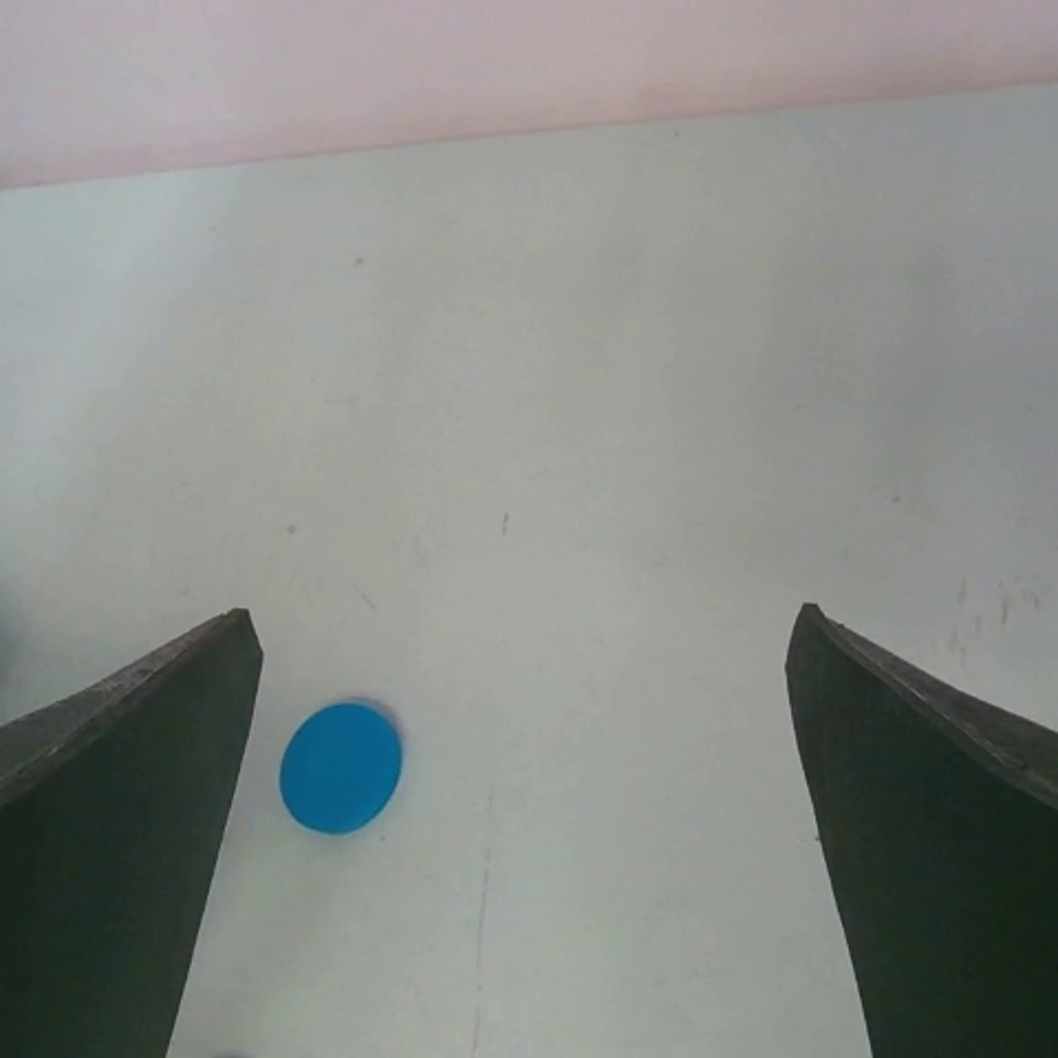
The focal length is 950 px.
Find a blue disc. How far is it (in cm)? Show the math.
Location: (342, 765)
Endpoints: (311, 827), (371, 706)
Apparent size = sqrt((371 - 311)^2 + (827 - 706)^2) = 135 px
Real size: about 5.0 cm
Depth = focal length * real size / apparent size = 950 * 5.0 / 135 = 35.2 cm
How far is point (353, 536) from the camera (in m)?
0.420
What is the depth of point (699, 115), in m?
0.483
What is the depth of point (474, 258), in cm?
48.0
